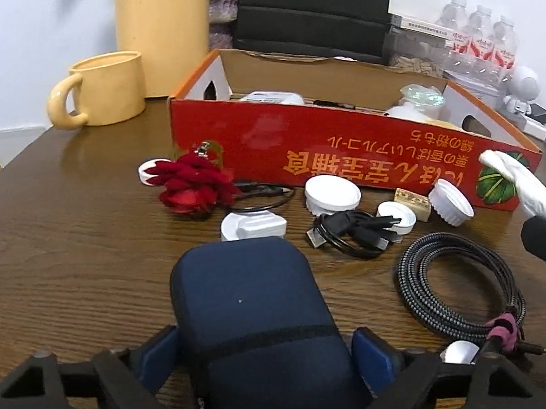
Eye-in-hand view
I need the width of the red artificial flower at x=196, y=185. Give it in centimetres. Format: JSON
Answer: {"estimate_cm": 4.5}
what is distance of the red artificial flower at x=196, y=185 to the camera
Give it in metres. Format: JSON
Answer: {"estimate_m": 0.215}
